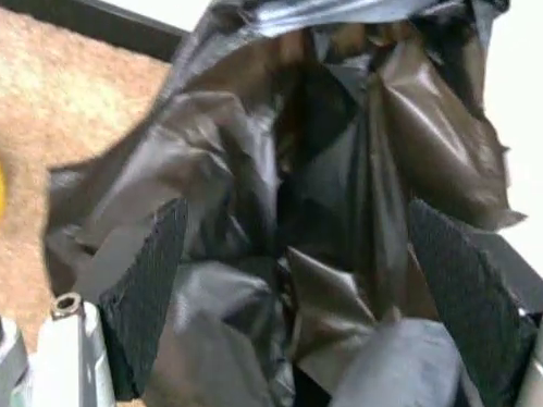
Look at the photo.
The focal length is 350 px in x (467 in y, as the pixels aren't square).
Depth of point <5, 118> from the viewer (centimetres)? Roughly is fine. Return JSON.
Answer: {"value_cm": 42}
how far past point <35, 143> is point <525, 58>, depth-wise
Use centimetres. Roughly is fine. Return JSON.
Answer: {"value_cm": 13}
Where along the depth axis is point <13, 301>, counting from the camera (centimetres)? Roughly is fine. Return JSON.
Answer: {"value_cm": 36}
Would point <62, 123> be more than 80 cm from the camera in this shot? Return JSON.
Answer: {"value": false}
Depth to point <34, 75>, please. Use centimetres. Roughly is fine. Return JSON.
Answer: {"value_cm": 45}
Please give distance of point <34, 75> from point <62, 123>. Use centimetres. Roughly is fine. Return JSON.
Answer: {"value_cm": 6}
